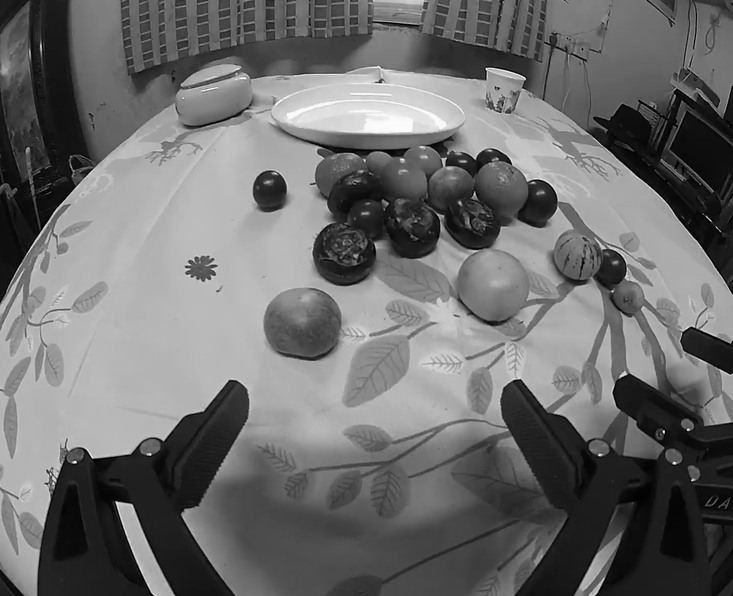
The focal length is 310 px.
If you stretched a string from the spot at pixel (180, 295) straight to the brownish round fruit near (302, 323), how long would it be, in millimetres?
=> 103 mm
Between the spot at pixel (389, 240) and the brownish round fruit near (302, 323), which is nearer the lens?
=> the brownish round fruit near (302, 323)
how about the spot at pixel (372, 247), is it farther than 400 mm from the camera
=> no
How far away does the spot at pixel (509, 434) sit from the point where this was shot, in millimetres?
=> 132 mm
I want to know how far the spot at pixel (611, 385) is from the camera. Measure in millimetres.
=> 150 mm
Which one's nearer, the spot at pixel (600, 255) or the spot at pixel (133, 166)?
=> the spot at pixel (600, 255)
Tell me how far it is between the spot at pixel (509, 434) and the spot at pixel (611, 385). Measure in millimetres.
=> 91 mm
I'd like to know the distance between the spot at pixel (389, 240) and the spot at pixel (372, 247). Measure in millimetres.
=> 35 mm
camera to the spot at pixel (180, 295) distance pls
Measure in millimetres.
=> 187 mm
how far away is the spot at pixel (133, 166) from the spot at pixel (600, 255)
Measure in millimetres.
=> 534 mm
